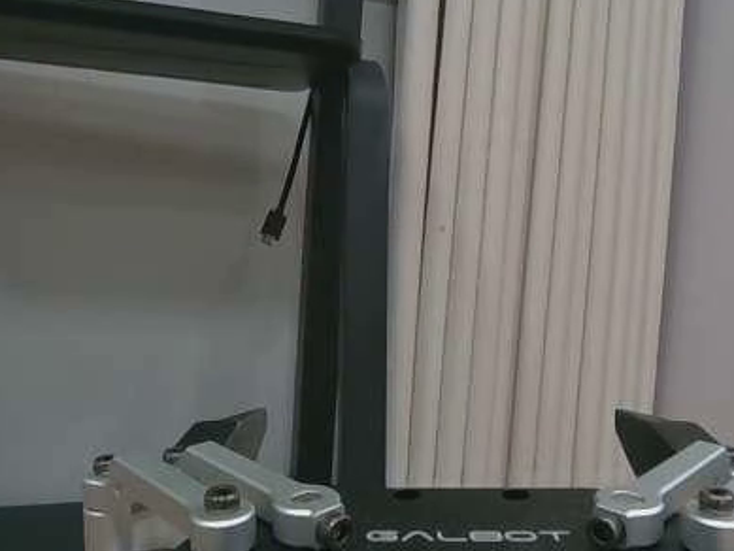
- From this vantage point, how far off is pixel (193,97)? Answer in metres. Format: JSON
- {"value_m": 0.859}
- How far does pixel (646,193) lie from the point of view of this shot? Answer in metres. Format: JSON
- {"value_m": 0.898}
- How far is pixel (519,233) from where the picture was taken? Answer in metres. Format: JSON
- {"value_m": 0.856}
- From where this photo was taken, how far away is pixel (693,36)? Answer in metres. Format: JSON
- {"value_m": 0.905}
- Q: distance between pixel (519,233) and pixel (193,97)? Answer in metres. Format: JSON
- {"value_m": 0.410}
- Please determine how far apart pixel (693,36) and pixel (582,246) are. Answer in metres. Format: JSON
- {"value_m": 0.310}
